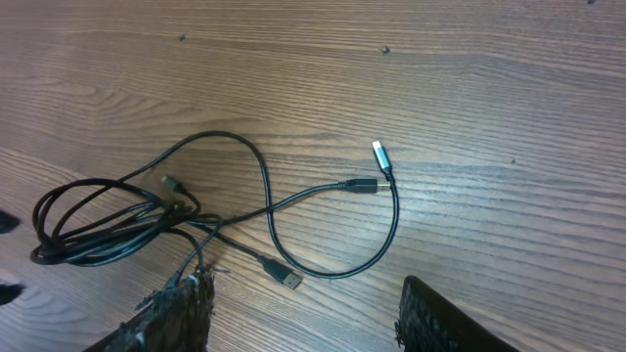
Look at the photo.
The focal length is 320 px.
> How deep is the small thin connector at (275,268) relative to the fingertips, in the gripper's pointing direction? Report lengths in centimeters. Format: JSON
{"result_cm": 17.3}
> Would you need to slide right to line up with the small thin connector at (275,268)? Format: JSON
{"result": false}
